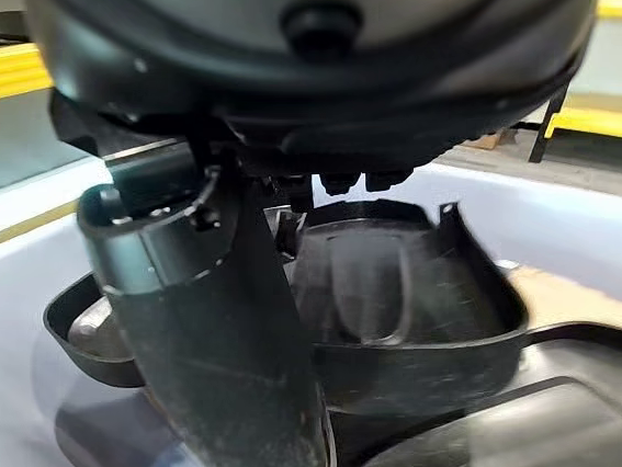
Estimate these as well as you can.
- Which one is less deep in the scene, pixel column 155, row 391 or pixel column 296, row 203?
A) pixel column 155, row 391
B) pixel column 296, row 203
- A) pixel column 155, row 391
- Which one is less deep in the scene, pixel column 188, row 429 or pixel column 413, row 11?
A) pixel column 188, row 429
B) pixel column 413, row 11
- B) pixel column 413, row 11
- Camera distance of pixel column 151, row 236?
A) 6.1 centimeters
B) 1.7 centimeters
C) 4.0 centimeters
D) 2.6 centimeters
- A) 6.1 centimeters
